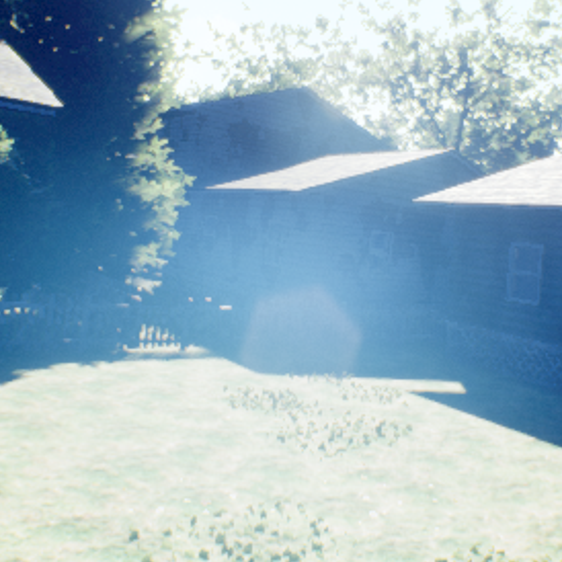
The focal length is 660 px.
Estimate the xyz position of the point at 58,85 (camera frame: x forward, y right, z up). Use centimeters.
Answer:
(1724, -583, 524)

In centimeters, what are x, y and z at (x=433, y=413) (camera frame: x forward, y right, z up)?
(1310, 303, -251)

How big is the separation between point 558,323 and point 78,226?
12.6 meters

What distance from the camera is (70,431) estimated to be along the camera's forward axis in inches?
403

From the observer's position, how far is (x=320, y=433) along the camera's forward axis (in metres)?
11.2

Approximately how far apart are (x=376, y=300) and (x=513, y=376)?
5918 millimetres

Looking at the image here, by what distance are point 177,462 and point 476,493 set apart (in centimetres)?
404

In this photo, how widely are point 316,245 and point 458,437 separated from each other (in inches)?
400

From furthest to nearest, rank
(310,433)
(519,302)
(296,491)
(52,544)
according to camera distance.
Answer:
(519,302)
(310,433)
(296,491)
(52,544)

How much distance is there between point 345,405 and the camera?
517 inches

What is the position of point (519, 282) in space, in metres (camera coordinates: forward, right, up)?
(20.89, 7.77, 0.04)

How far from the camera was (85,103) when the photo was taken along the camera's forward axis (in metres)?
17.9

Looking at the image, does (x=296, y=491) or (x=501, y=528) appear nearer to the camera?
(x=501, y=528)

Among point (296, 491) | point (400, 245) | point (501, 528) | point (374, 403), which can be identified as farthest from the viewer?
point (400, 245)

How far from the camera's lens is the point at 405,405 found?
531 inches

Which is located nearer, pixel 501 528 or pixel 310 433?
pixel 501 528

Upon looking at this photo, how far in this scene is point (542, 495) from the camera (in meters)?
9.25

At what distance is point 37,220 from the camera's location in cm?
1820

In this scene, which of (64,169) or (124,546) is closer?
(124,546)

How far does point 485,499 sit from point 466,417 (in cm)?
419

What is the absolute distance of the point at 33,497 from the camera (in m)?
7.95

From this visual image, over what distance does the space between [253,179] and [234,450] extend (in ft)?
52.7

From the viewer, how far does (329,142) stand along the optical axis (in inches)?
1283
